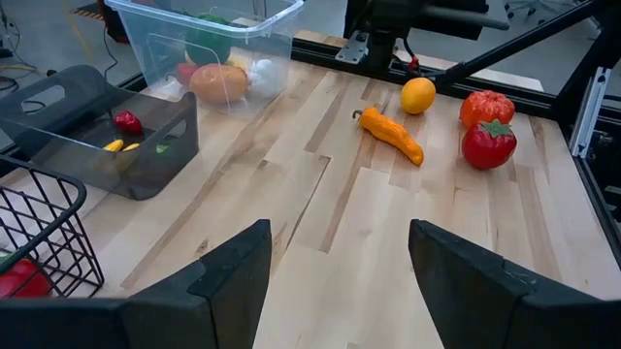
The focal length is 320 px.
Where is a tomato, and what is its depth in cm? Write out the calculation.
Pixel: (488, 142)
Edge pixels: (477, 123), (498, 165)
Span in pixels = sqrt((498 - 477)^2 + (165 - 123)^2) = 47 px
Actual span ≈ 6.6 cm
Depth = focal length * actual span / span in pixels = 320 * 6.6 / 47 = 44.9 cm
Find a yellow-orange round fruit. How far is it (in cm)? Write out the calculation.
Pixel: (417, 92)
Edge pixels: (418, 78), (418, 113)
Span in pixels = 113 - 78 = 35 px
Actual span ≈ 6.1 cm
Depth = focal length * actual span / span in pixels = 320 * 6.1 / 35 = 55.8 cm
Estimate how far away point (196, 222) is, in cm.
35.6
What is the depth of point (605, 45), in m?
0.494
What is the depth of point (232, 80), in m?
0.468
